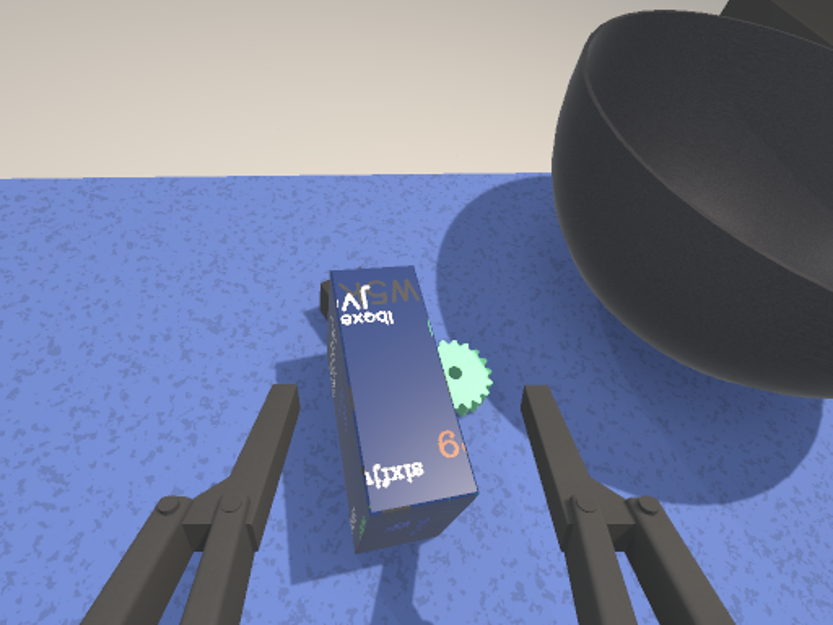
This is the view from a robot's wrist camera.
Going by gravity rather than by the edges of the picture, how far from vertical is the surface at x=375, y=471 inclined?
Approx. 90 degrees.

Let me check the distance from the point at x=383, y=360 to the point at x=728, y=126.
Approx. 31.2 centimetres.

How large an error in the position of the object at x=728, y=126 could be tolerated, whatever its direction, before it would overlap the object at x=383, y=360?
Approx. 8.1 centimetres.

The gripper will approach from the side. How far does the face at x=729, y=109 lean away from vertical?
Approx. 17 degrees.

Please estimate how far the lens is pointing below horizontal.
Approx. 53 degrees.

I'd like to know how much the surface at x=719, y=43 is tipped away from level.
Approx. 88 degrees.

